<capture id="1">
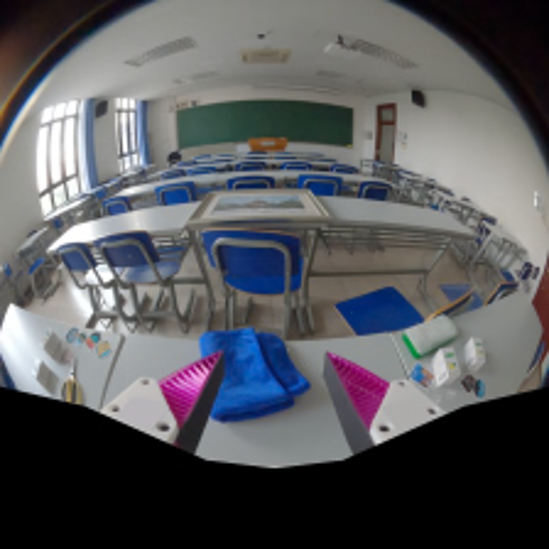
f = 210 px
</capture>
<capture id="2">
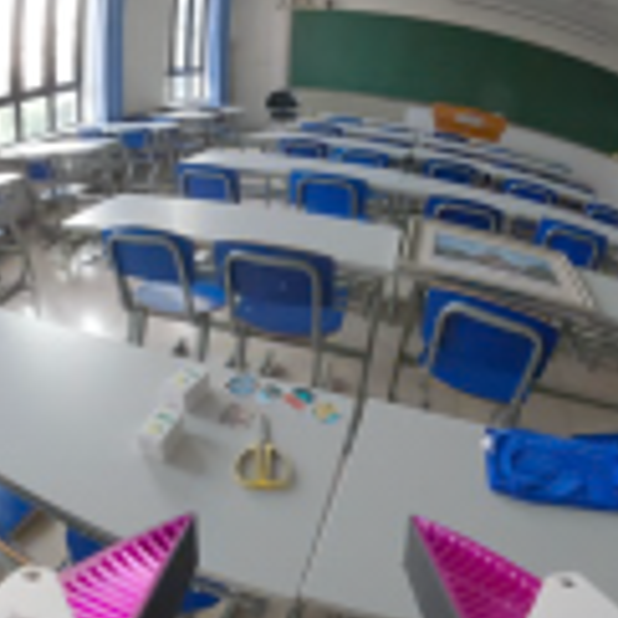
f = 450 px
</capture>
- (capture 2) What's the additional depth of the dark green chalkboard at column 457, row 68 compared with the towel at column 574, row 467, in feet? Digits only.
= 17
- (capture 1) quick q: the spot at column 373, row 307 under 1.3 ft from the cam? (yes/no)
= no
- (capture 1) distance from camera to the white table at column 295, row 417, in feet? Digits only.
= 1
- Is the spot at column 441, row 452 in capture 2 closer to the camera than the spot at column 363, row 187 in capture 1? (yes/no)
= yes
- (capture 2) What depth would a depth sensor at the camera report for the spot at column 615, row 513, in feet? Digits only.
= 2
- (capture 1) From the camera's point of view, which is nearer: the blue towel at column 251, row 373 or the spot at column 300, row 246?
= blue towel at column 251, row 373
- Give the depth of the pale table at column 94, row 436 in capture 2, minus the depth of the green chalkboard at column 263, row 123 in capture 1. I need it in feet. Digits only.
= -15
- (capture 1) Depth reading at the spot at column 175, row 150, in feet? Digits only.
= 18
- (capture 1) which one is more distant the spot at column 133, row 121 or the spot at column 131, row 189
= spot at column 133, row 121
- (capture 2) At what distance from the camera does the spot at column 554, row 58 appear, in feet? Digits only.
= 17
